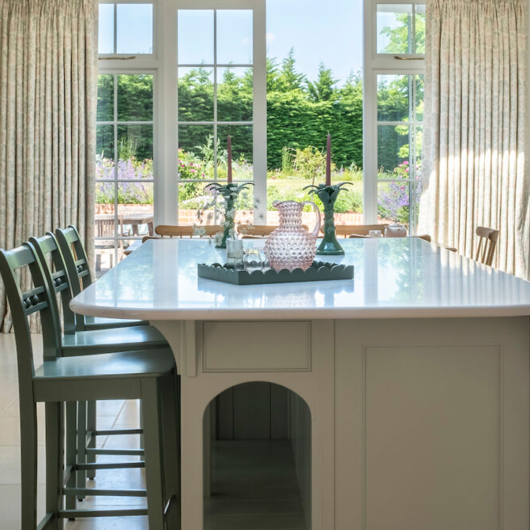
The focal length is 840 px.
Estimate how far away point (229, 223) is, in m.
3.33
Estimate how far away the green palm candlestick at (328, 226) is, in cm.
324.3
